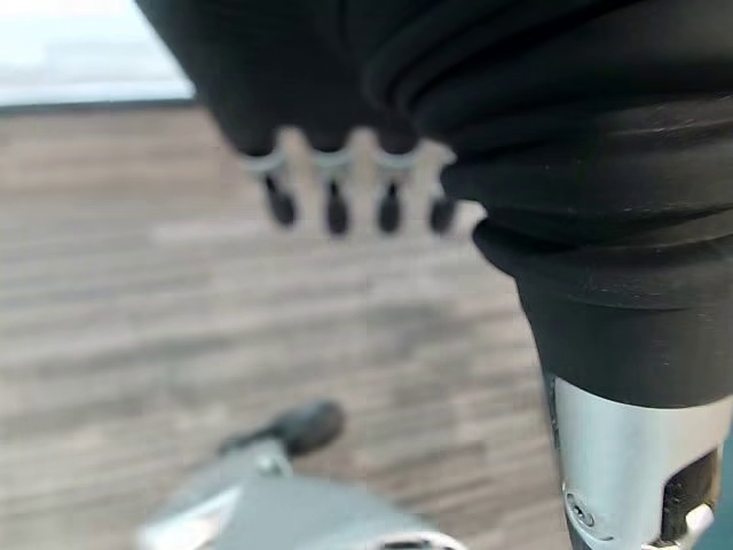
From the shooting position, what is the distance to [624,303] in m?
0.067

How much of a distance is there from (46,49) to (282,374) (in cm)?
79.3

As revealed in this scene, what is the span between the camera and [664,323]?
71mm

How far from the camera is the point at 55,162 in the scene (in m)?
0.657

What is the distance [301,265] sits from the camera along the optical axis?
2.276ft

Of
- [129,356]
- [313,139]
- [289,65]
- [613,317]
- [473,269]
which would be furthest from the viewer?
[473,269]

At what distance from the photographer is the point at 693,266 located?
0.063m

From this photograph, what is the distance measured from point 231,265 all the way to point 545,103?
26.64 inches

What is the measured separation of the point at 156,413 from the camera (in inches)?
23.04

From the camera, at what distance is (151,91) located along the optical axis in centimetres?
72.4

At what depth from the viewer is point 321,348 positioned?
0.660 m

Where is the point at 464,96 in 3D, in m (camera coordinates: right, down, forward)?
(0.017, -0.039, 0.070)

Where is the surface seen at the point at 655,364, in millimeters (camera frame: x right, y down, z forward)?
(59, 15, 76)

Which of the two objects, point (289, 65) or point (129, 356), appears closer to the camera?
point (289, 65)

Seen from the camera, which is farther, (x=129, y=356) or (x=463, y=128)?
(x=129, y=356)

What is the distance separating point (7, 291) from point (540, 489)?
99.5cm

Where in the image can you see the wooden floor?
[136,298]

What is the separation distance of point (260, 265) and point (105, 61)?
526 mm
